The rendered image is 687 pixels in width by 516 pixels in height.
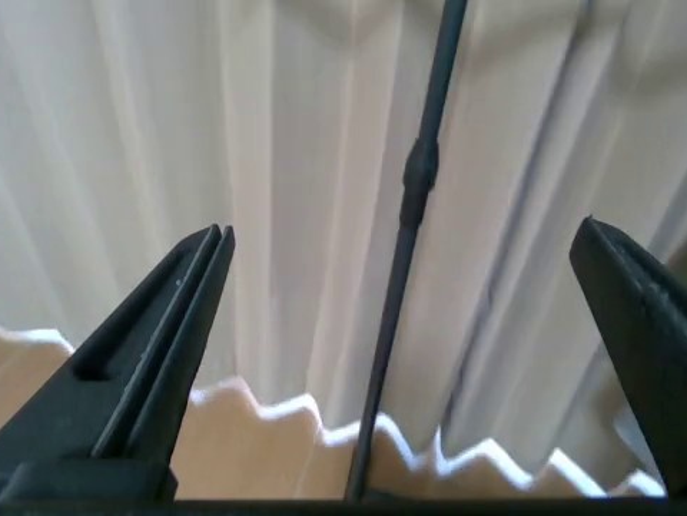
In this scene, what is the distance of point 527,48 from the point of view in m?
0.575

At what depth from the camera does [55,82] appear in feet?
2.691

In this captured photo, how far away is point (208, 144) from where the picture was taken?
2.679 feet

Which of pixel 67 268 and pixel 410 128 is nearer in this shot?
pixel 410 128

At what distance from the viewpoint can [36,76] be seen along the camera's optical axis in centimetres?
82.7

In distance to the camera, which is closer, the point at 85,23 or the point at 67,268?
the point at 85,23

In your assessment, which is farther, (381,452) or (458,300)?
(381,452)

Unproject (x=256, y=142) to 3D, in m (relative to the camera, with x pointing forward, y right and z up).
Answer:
(0.754, -0.138, 0.185)

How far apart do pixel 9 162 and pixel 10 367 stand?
25.85 inches

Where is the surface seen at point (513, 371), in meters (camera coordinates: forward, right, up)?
(0.940, 0.347, -0.233)

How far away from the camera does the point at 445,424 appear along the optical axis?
1.038 meters

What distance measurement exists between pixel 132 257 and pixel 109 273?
10.0 cm

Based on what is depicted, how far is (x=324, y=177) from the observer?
0.787 metres

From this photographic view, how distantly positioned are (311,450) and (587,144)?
895 millimetres

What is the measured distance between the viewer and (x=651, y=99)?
59.3 centimetres

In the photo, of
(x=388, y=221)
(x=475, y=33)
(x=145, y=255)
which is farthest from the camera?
(x=145, y=255)

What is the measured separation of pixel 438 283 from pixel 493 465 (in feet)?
1.823

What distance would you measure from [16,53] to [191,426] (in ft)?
2.825

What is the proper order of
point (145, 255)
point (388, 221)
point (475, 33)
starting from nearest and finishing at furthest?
point (475, 33) < point (388, 221) < point (145, 255)

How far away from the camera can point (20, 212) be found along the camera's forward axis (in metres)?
1.055

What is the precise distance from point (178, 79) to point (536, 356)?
814 mm

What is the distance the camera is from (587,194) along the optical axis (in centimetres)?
69.7

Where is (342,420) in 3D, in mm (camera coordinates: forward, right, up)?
(1126, -2, -391)
